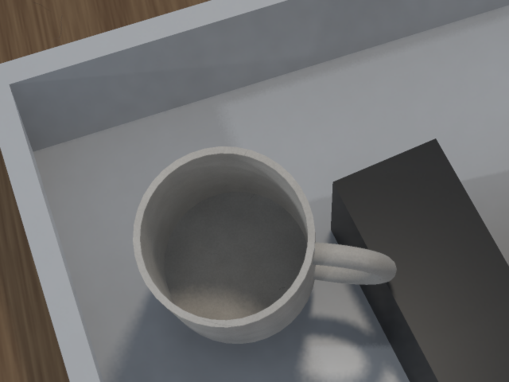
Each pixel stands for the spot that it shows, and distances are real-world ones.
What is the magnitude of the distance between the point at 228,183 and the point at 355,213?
0.201ft

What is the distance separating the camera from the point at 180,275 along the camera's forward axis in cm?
73.1

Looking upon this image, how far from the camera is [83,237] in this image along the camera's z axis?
0.772 metres

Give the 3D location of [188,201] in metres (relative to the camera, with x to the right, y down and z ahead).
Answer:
(-0.032, 0.005, 0.717)

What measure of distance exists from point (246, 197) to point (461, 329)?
12.5 centimetres

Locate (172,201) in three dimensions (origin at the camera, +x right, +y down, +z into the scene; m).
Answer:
(-0.038, 0.005, 0.689)

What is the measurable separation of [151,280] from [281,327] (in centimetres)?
10.2

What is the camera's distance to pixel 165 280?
72.6cm

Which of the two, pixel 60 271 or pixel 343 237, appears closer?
pixel 60 271

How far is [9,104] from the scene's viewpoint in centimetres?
72.4

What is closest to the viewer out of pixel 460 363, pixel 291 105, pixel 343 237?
pixel 460 363

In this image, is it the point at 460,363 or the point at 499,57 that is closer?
the point at 460,363

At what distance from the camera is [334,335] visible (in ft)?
2.446

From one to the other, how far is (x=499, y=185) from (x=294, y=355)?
5.52 inches

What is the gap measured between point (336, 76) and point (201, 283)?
0.150 metres

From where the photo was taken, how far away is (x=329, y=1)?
2.494ft

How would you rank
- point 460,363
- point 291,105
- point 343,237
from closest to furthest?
1. point 460,363
2. point 343,237
3. point 291,105

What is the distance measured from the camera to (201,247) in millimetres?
733

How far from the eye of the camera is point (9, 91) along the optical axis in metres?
0.728

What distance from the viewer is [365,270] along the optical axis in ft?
2.133

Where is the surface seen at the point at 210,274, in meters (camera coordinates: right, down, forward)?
(-0.021, 0.041, 0.731)

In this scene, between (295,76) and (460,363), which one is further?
(295,76)

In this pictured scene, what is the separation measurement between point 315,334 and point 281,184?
0.369 feet
